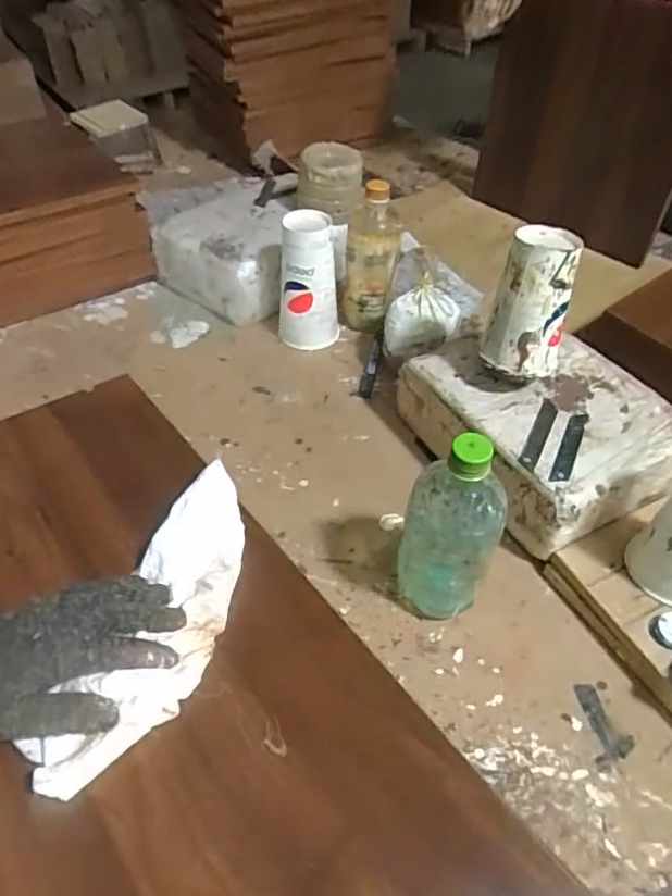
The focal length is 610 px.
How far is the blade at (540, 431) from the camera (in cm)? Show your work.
Edges: (552, 401), (524, 468)
Actual span ≈ 7.1 cm
Span in pixels = √((552 - 524)² + (468 - 401)²) = 73 px
Depth = focal length · actual span / span in pixels = 610 · 7.1 / 73 = 59.3 cm
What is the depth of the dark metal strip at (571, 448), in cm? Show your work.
Edges: (580, 413), (558, 482)
Actual span ≈ 6.9 cm
Span in pixels = √((580 - 558)² + (482 - 413)²) = 72 px
Depth = focal length · actual span / span in pixels = 610 · 6.9 / 72 = 58.5 cm
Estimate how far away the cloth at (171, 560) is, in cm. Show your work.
Edges: (238, 495), (38, 796)
Actual span ≈ 28.3 cm
Span in pixels = √((238 - 38)² + (796 - 495)²) = 361 px
Depth = focal length · actual span / span in pixels = 610 · 28.3 / 361 = 47.8 cm
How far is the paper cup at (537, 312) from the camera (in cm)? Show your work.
Edges: (548, 225), (513, 378)
Actual span ≈ 15.3 cm
Span in pixels = √((548 - 513)² + (378 - 225)²) = 157 px
Depth = focal length · actual span / span in pixels = 610 · 15.3 / 157 = 59.4 cm
